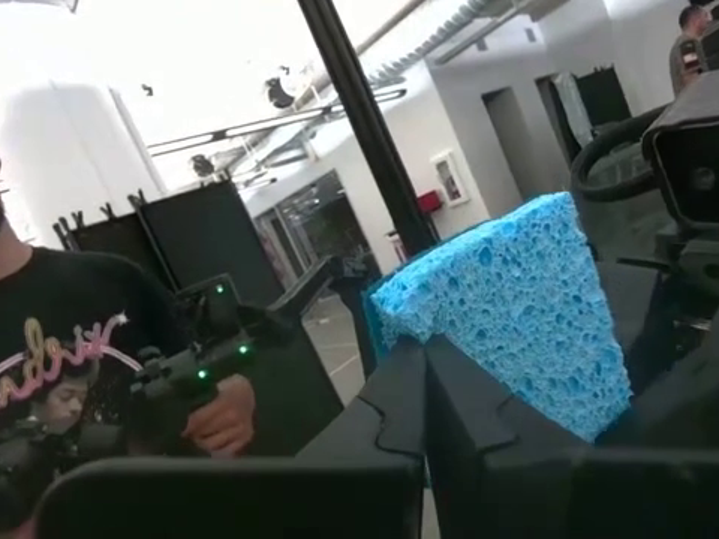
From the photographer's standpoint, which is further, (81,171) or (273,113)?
(273,113)

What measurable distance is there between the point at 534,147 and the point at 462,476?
6.098 meters

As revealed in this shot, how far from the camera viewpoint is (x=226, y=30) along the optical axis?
3.796 metres

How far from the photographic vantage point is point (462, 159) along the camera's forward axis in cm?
550.5

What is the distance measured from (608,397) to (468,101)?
19.869 ft

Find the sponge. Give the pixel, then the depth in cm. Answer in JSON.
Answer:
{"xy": [522, 306], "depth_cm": 11.2}

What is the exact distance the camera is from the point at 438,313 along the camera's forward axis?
0.103m

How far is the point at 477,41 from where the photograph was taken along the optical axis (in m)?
5.440

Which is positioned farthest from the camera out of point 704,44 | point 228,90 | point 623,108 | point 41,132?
point 623,108

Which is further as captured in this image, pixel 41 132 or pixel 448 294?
pixel 41 132

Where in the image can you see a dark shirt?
(21, 373)

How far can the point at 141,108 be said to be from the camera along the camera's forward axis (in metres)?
3.600

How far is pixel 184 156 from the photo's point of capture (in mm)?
4114

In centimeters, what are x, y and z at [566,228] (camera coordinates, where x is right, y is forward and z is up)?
(5.2, 11.9, 1.0)

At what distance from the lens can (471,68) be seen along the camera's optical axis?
221.54 inches

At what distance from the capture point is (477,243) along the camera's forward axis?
0.109m

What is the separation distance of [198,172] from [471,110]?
322.8 centimetres

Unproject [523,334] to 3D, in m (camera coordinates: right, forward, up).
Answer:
(0.039, 0.112, -0.015)

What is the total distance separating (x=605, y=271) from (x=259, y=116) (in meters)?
4.703
